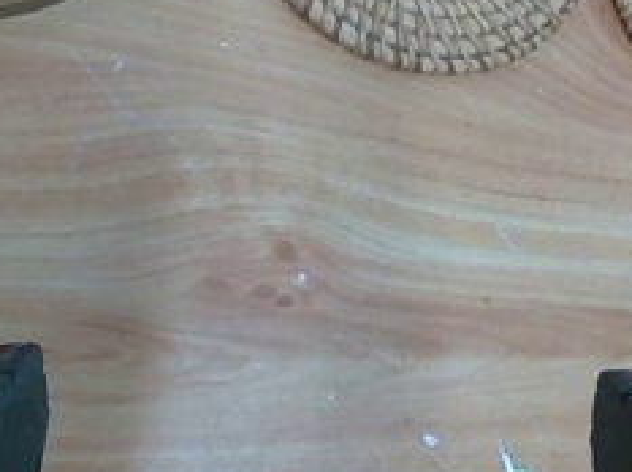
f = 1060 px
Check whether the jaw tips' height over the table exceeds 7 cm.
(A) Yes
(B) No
(A) Yes
